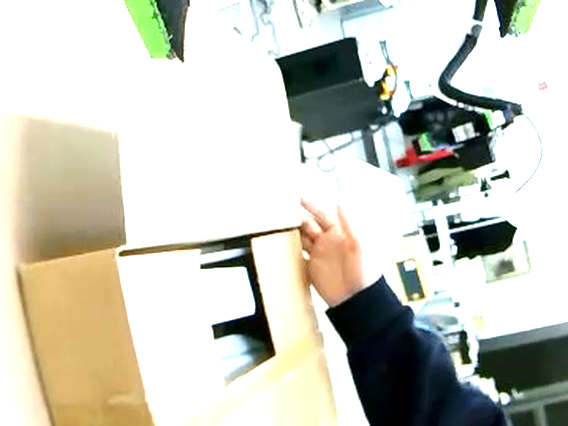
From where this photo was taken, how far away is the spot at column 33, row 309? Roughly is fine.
Roughly 39 centimetres.
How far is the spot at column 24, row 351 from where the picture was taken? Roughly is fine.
Roughly 38 centimetres.
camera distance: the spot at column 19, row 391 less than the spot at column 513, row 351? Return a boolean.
True
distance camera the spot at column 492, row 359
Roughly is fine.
Roughly 521 centimetres.
